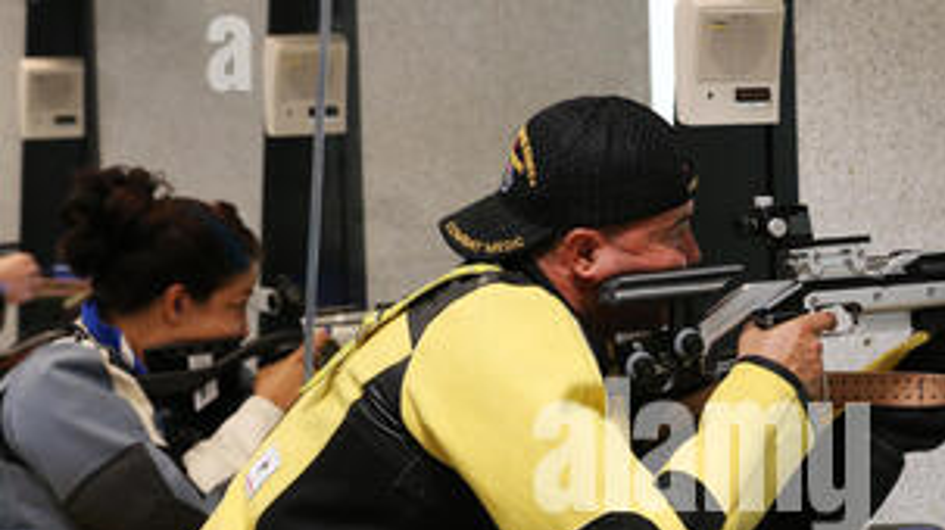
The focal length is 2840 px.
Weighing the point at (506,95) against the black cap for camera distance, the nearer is the black cap.
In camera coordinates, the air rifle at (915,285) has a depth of 3.31 m.
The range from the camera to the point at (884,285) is 3.37 m.
